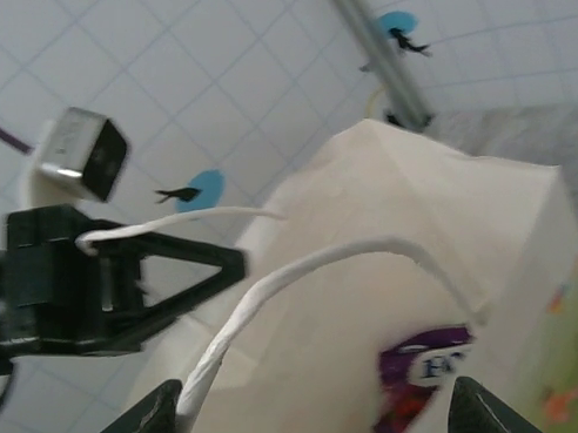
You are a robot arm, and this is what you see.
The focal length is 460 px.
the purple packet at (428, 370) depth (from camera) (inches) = 13.5
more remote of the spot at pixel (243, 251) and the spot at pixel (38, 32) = spot at pixel (38, 32)
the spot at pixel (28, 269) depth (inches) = 8.0
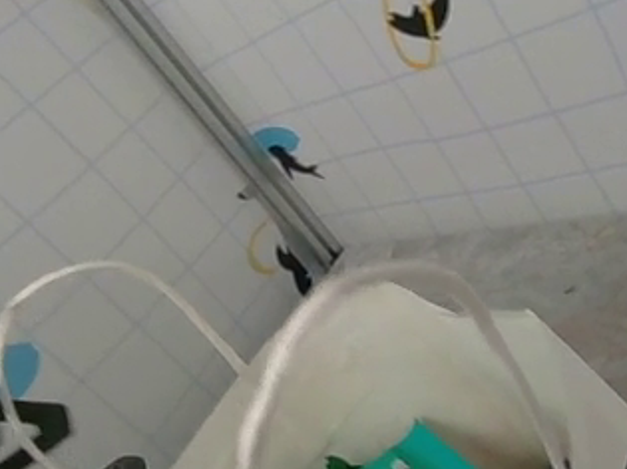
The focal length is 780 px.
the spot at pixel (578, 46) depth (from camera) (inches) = 24.5
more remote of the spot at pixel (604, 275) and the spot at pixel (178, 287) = spot at pixel (178, 287)
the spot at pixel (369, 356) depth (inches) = 13.8
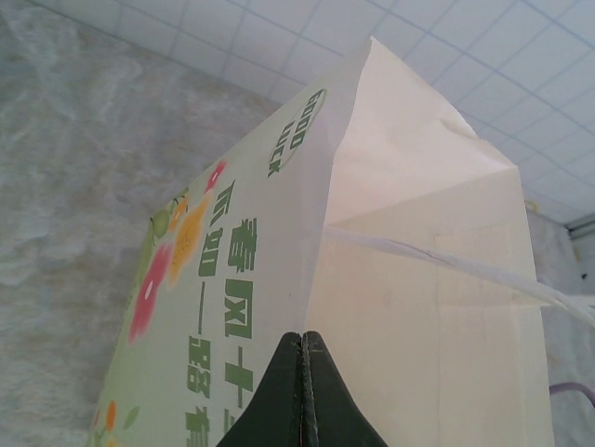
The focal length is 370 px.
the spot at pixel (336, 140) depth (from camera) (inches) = 4.7
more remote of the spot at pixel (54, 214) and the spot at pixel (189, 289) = spot at pixel (54, 214)
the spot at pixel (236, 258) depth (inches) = 5.4
